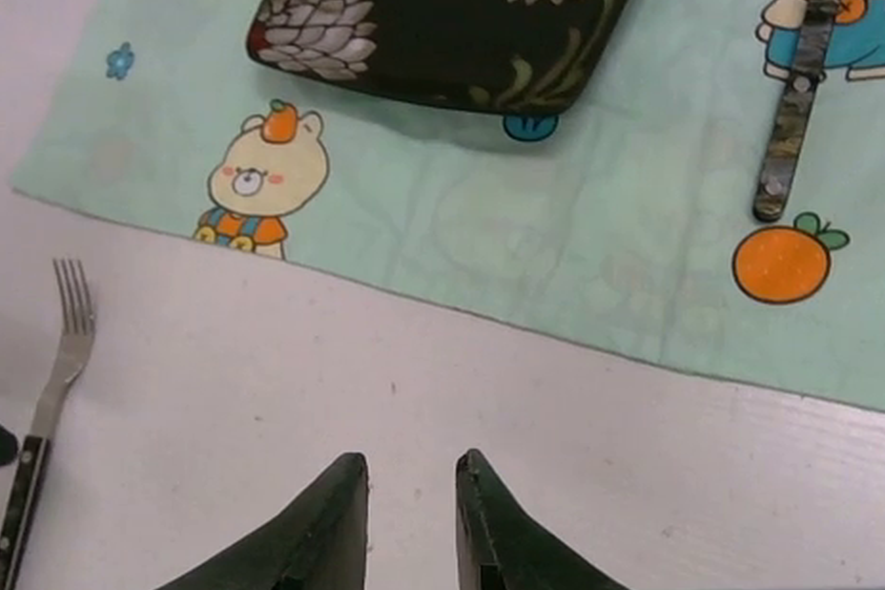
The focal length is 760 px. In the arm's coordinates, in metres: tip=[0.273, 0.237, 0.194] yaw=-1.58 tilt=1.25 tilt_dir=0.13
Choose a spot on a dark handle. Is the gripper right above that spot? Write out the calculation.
Dark handle: pixel (33, 461)
Going straight down, the gripper lands at: (584, 555)
Offset right in the picture ~ -0.294 m
Offset up in the picture ~ 0.062 m
Picture right, in the arm's axes = (cos(yaw), sin(yaw)) = (cos(-1.58), sin(-1.58)) = (-0.009, -1.000)
Picture up, in the arm's axes = (-sin(yaw), cos(yaw)) = (1.000, -0.009)
Move = offset right * picture right + offset up * picture up = -0.294 * (-0.009, -1.000) + 0.062 * (1.000, -0.009) = (0.065, 0.293) m
Goal = tip + move = (0.273, 0.237) + (0.065, 0.293) = (0.338, 0.530) m
Distance to move = sqrt(0.065**2 + 0.293**2) = 0.300 m
Lined up (within 0.02 m)? 0.300 >= 0.02, so no
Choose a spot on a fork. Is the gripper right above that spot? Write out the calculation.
Fork: pixel (71, 275)
Going straight down, the gripper lands at: (584, 555)
Offset right in the picture ~ -0.286 m
Offset up in the picture ~ 0.171 m
Picture right, in the arm's axes = (cos(yaw), sin(yaw)) = (cos(-1.58), sin(-1.58)) = (-0.009, -1.000)
Picture up, in the arm's axes = (-sin(yaw), cos(yaw)) = (1.000, -0.009)
Move = offset right * picture right + offset up * picture up = -0.286 * (-0.009, -1.000) + 0.171 * (1.000, -0.009) = (0.174, 0.284) m
Goal = tip + move = (0.273, 0.237) + (0.174, 0.284) = (0.447, 0.521) m
Distance to move = sqrt(0.174**2 + 0.284**2) = 0.333 m
Lined up (within 0.02 m)? 0.333 >= 0.02, so no
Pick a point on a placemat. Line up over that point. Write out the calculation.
Placemat: pixel (596, 228)
Going straight down, the gripper lands at: (584, 555)
Offset right in the picture ~ 0.017 m
Offset up in the picture ~ 0.136 m
Picture right, in the arm's axes = (cos(yaw), sin(yaw)) = (cos(-1.58), sin(-1.58)) = (-0.009, -1.000)
Picture up, in the arm's axes = (-sin(yaw), cos(yaw)) = (1.000, -0.009)
Move = offset right * picture right + offset up * picture up = 0.017 * (-0.009, -1.000) + 0.136 * (1.000, -0.009) = (0.136, -0.018) m
Goal = tip + move = (0.273, 0.237) + (0.136, -0.018) = (0.409, 0.219) m
Distance to move = sqrt(0.136**2 + (-0.018)**2) = 0.137 m
Lined up before the move (within 0.02 m)? 0.137 >= 0.02, so no
